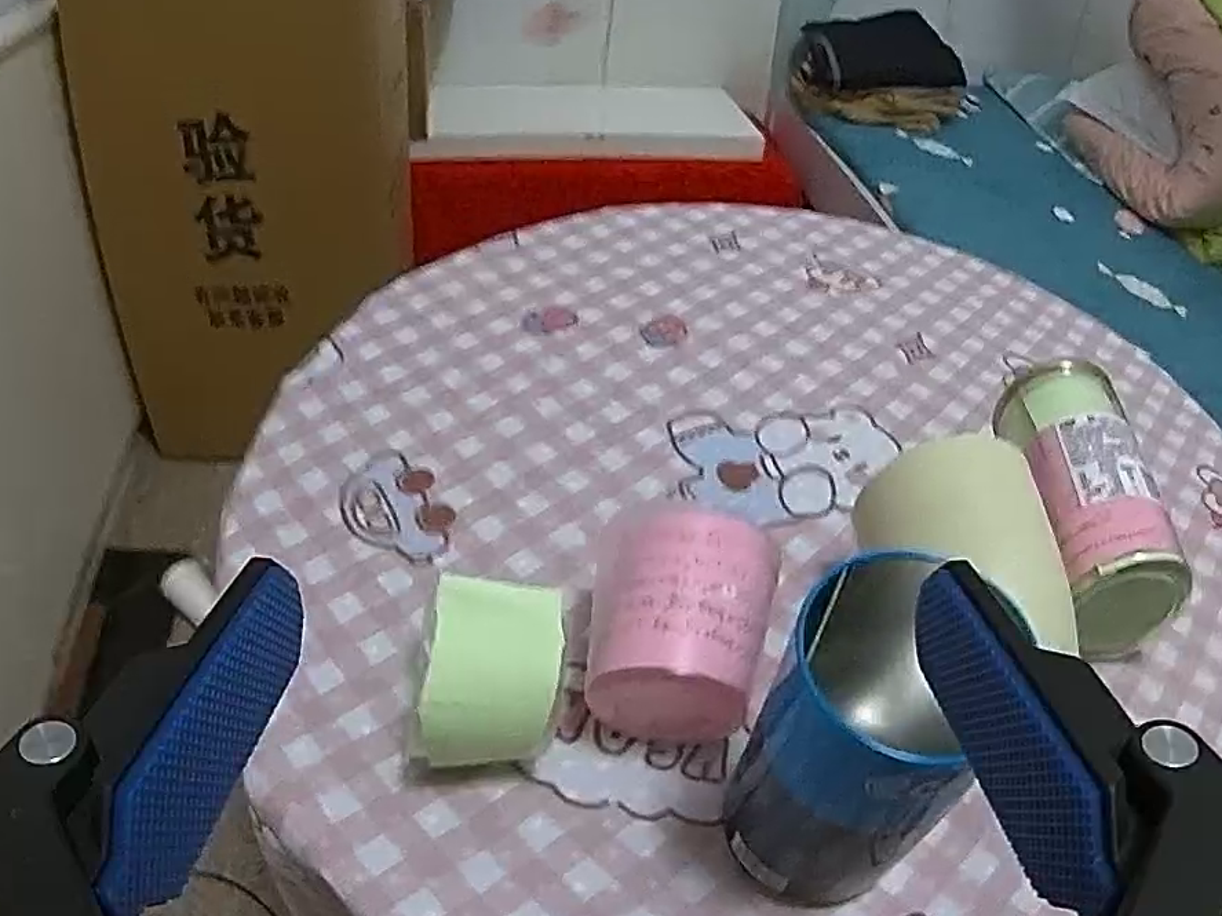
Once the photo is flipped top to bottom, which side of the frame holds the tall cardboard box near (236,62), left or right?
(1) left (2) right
(1) left

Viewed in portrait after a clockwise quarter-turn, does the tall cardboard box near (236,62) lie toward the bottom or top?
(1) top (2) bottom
(1) top

